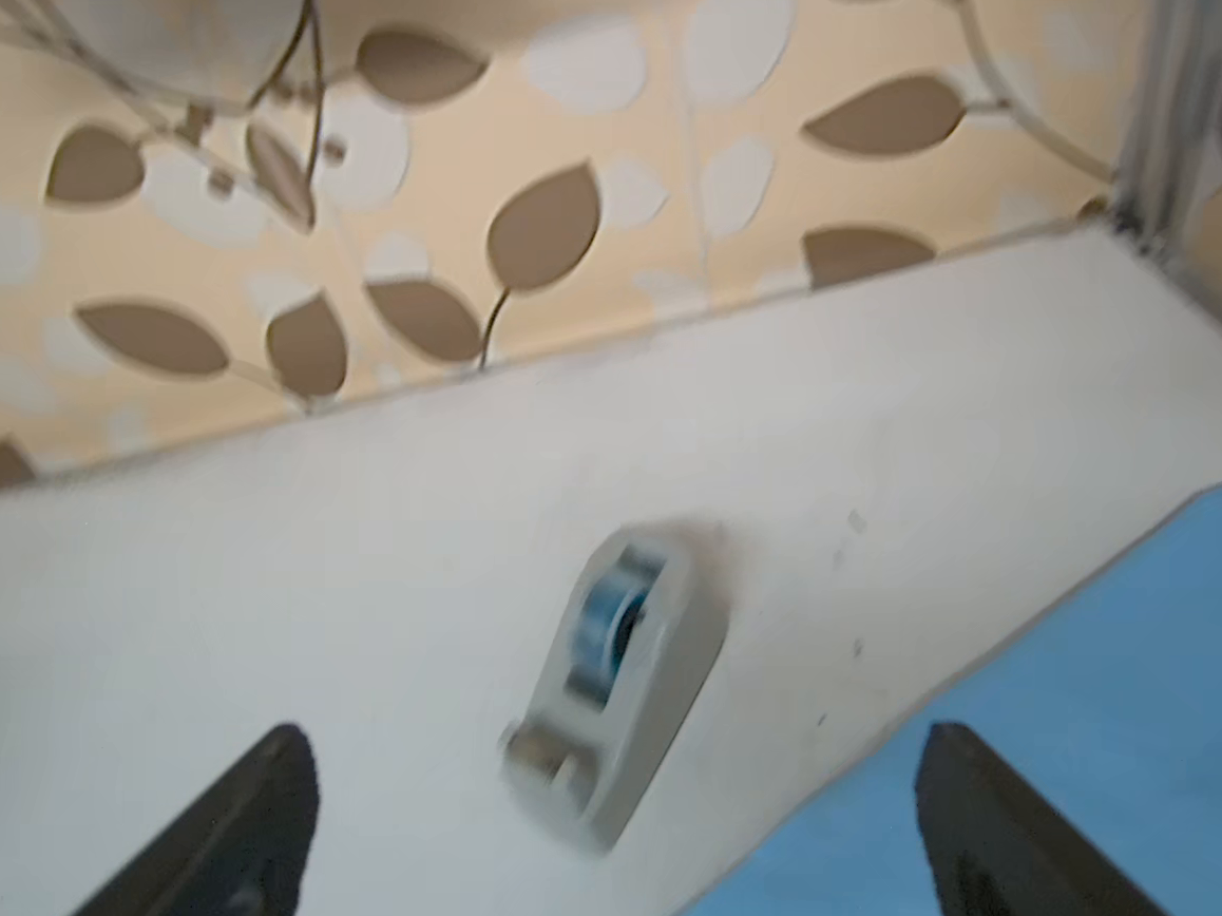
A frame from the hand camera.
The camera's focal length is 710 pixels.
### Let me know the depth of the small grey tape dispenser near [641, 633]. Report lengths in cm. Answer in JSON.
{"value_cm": 29.3}

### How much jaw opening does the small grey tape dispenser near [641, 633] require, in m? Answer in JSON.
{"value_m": 0.064}

